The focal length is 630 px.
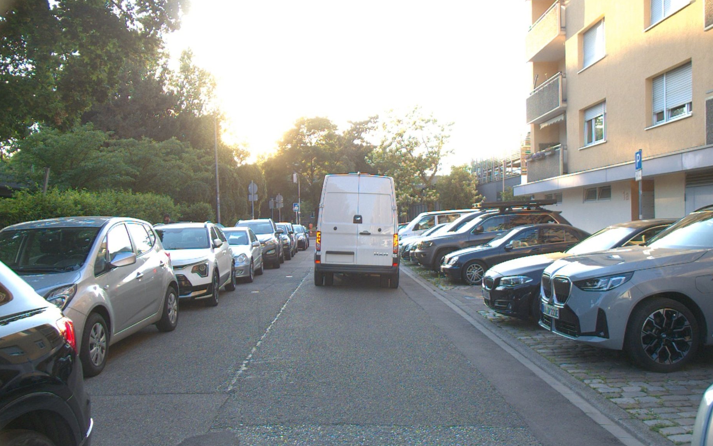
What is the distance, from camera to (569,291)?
7109 mm

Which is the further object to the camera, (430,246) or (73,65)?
(430,246)

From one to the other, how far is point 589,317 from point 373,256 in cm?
770

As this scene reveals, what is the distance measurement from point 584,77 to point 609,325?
18.7 meters

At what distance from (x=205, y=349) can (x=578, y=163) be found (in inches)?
778

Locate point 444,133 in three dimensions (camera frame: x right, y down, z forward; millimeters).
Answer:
(8841, -8546, 62929)

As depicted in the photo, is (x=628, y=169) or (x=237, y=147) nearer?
(x=628, y=169)

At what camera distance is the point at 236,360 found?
7031mm

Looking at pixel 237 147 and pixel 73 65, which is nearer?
pixel 73 65

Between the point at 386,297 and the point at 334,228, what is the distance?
81.4 inches

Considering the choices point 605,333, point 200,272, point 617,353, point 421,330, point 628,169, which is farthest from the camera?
point 628,169

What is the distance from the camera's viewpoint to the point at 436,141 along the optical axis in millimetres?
62538

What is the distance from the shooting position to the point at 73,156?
27135 mm

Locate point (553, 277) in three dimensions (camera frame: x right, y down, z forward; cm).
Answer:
(230, 61, 732)

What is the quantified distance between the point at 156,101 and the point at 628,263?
151ft

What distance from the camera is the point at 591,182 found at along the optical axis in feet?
69.0

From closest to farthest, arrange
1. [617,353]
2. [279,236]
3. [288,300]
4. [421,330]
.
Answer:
[617,353] → [421,330] → [288,300] → [279,236]

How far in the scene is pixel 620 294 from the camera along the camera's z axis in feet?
21.0

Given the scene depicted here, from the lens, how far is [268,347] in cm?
763

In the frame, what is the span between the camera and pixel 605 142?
2146 cm

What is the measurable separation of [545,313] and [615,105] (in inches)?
587

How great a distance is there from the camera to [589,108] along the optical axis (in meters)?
23.3

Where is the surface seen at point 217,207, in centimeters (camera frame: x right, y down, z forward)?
(-939, -101, 4231)
